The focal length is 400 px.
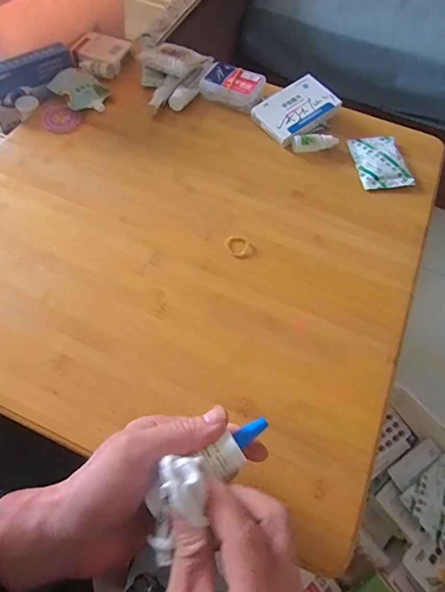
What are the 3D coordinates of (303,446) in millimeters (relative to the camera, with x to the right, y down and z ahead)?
(75, 140, 369)

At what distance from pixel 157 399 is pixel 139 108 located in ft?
1.437

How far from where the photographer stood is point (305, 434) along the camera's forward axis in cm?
37.4

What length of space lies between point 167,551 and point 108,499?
0.049 meters

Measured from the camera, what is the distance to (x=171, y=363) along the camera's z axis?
398 millimetres

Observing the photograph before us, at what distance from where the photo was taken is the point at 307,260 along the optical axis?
469mm

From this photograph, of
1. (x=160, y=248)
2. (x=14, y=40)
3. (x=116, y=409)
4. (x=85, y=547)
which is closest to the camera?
(x=85, y=547)

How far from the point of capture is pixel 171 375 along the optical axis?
39.3 centimetres

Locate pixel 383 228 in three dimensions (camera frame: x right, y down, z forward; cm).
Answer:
(20.3, -8.5, 50.0)

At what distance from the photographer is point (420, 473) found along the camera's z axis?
0.527m

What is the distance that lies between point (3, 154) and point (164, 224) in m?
0.251

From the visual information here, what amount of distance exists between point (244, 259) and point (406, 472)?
361 mm

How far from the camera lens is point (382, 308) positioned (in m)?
0.438

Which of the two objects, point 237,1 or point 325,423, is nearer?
point 325,423

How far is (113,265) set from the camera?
448mm

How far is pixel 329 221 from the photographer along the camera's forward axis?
50.5 centimetres

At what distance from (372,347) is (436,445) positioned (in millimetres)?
248

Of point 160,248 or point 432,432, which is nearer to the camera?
point 160,248

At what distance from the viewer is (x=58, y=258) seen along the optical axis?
449 mm

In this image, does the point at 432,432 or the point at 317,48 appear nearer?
the point at 432,432

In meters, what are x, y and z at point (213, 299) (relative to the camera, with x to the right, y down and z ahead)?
(-0.010, 0.004, 0.436)

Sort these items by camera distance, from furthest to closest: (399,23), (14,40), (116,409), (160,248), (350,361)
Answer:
(399,23)
(14,40)
(160,248)
(350,361)
(116,409)

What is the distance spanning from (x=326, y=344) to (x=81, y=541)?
28.0 cm
